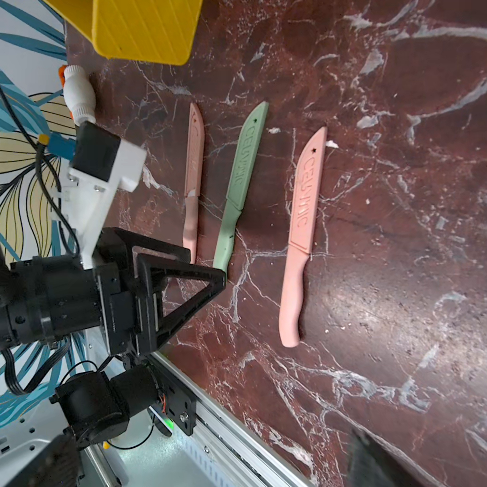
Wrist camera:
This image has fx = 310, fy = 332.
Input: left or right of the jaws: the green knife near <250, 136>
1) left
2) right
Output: 2
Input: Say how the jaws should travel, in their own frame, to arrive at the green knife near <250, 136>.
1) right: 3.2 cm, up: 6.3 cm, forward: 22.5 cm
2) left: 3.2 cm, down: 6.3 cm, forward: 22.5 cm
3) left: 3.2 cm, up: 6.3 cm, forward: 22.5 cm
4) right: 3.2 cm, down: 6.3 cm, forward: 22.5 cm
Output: 1
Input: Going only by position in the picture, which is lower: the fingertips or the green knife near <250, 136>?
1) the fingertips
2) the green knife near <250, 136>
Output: 1
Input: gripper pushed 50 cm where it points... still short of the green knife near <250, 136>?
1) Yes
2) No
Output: 2
